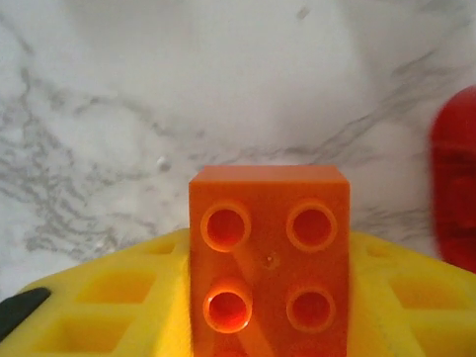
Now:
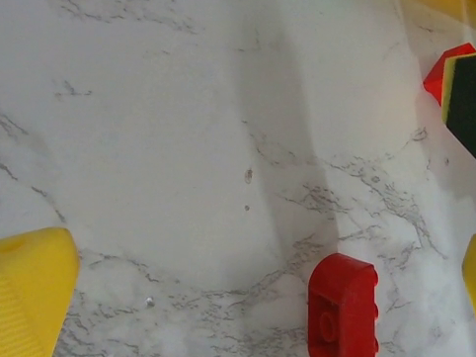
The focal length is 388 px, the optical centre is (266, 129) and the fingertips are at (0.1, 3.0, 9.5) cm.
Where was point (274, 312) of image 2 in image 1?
[366, 182]
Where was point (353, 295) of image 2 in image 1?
out of view
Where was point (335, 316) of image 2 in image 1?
out of view
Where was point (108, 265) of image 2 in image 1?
[98, 112]
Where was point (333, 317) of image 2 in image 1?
out of view
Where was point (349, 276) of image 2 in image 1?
out of view
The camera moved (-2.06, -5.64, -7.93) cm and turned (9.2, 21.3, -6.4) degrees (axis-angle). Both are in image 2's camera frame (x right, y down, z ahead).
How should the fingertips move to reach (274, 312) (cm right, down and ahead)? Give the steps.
In image 1: (366, 182)
Lens distortion: small
Without the rotation = (366, 182) rotated by (-9.2, -21.3, 6.4) degrees = (210, 249)
Disparity in x = 210 − 274 = -64 px
Pixels from centre = 210 − 266 = -56 px
Depth = (focal length × move right − pixels from centre × move ahead) / disparity = (388 × (-2.06) − (-56) × (-7.93)) / (-64) = (-799.28 − 444.08) / (-64) = -1243.36 / (-64) = 19.4 cm
Right of the camera = (x − centre x) × depth / focal length = (274 − 266) × 19.4 / 388 = 0.4 cm
Down from the camera = (y − centre y) × depth / focal length = (312 − 129) × 19.4 / 388 = 9.2 cm
Offset = (right, down, depth) − fingertips = (0.4, 9.2, 19.4) − (0.1, 3.0, 9.5) = (0.3, 6.2, 9.9) cm
Would closing now pinch that exact spot? no
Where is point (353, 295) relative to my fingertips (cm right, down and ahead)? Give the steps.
In image 1: out of view, so can't triangulate
Depth ≈ 17.8 cm
Right of the camera = (x − centre x) × depth / focal length = (353 − 266) × 17.8 / 388 = 4.0 cm
Down from the camera = (y − centre y) × depth / focal length = (295 − 129) × 17.8 / 388 = 7.6 cm
Offset = (right, down, depth) − fingertips = (4.0, 7.6, 17.8) − (0.1, 3.0, 9.5) = (3.9, 4.6, 8.3) cm
Would closing now pinch that exact spot? no
